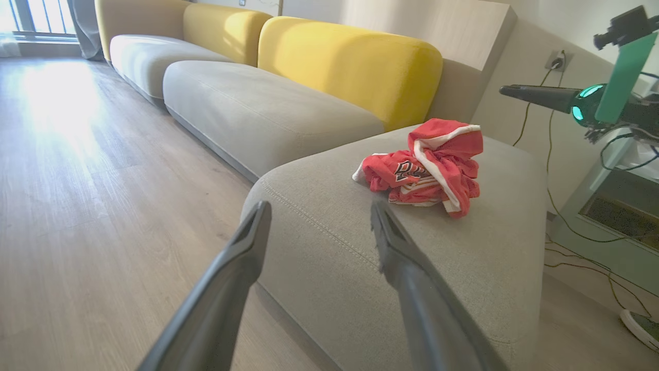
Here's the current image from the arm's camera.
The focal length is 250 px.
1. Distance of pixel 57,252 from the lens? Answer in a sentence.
It's roughly 641 millimetres from the lens.
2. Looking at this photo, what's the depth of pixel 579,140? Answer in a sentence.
Its depth is about 1132 millimetres.
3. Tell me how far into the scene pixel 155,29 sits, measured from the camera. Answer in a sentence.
It's 2218 millimetres away.
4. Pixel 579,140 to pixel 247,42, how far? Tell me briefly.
Just about 1970 millimetres.
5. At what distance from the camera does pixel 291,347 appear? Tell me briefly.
About 554 millimetres.
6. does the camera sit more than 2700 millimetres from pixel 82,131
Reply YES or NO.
NO.
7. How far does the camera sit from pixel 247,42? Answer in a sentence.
It's about 1715 millimetres away.
